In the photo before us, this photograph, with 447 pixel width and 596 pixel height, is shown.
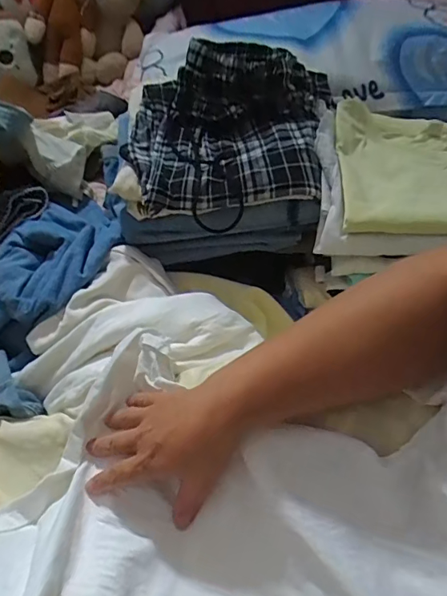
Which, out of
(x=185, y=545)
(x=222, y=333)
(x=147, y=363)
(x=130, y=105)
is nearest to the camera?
(x=185, y=545)

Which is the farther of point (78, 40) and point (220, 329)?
point (78, 40)

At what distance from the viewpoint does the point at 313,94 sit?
0.593 m

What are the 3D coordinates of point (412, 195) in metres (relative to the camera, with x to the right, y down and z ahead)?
(0.218, -0.118, 0.534)

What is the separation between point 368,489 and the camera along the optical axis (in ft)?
1.093

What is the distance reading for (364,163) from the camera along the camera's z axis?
56.1 centimetres

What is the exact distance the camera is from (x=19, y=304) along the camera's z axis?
1.749ft

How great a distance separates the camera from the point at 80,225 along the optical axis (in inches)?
24.08

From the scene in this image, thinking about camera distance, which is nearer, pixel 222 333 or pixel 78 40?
pixel 222 333

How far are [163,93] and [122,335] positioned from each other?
326 mm

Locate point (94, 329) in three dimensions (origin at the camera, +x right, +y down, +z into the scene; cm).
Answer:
(-14.2, 3.5, 51.1)

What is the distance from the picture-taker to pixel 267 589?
13.72 inches

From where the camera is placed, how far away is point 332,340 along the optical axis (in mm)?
330

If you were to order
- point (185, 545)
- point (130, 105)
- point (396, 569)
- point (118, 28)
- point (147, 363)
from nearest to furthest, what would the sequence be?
point (396, 569) → point (185, 545) → point (147, 363) → point (130, 105) → point (118, 28)

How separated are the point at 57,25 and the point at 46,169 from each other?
0.528 m

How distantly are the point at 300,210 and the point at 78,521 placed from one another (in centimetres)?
40.2

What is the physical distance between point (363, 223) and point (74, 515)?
0.409 meters

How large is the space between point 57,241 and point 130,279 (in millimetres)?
121

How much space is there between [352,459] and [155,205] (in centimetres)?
35.1

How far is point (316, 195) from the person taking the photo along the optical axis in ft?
1.795

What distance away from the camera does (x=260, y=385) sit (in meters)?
0.342

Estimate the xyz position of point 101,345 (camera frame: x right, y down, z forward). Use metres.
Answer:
(-0.134, 0.052, 0.509)

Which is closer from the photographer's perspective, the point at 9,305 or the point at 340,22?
the point at 9,305
